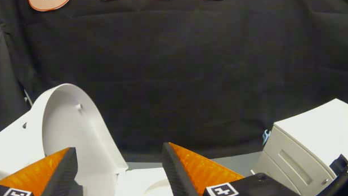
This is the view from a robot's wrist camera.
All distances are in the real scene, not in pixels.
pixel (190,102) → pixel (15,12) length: 1.265 metres.
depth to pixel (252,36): 1.040 metres.
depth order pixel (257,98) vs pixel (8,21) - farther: Pixel (257,98).
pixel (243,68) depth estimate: 1.093 metres.
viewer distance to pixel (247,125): 1.250 metres.
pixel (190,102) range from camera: 1.116 metres.
